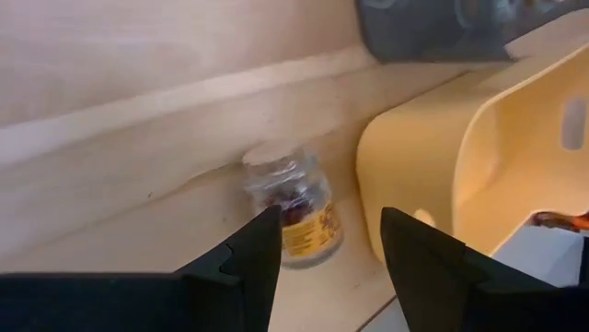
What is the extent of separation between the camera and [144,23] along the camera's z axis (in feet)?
0.403

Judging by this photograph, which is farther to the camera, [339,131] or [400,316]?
[400,316]

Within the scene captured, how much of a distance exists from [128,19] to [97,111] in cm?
3.9

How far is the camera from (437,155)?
5.28 inches

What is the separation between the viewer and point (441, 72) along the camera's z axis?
233 mm

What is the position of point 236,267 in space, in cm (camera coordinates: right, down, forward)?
(-1.3, 2.1, 6.2)

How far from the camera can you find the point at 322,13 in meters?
0.166

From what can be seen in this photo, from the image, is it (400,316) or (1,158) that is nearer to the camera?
(1,158)

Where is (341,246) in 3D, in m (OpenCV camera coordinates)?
(0.032, 0.054, 0.211)

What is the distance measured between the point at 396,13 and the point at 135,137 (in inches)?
6.95

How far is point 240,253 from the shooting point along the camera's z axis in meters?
0.069

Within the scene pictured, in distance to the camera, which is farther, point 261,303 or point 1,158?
point 1,158

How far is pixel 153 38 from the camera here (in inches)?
4.94

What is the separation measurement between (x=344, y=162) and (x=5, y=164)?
0.538 feet

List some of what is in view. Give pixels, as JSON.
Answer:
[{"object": "small clear jar", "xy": [294, 205]}]

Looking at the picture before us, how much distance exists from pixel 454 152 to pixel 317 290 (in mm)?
132

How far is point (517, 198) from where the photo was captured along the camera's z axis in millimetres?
271

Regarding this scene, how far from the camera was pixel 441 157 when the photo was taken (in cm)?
13.2
